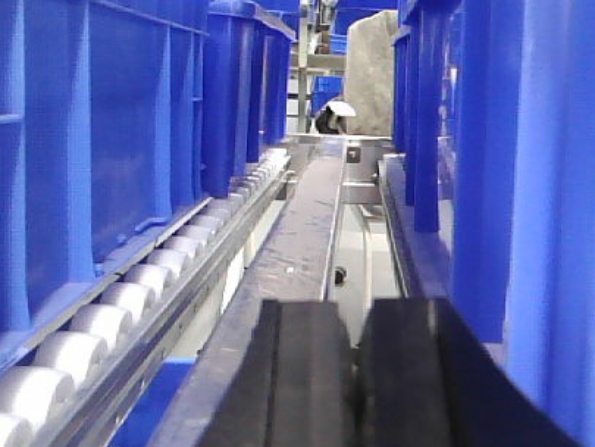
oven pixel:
not in the image
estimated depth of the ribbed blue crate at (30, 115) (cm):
29.1
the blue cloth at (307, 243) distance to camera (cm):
blue cloth not found
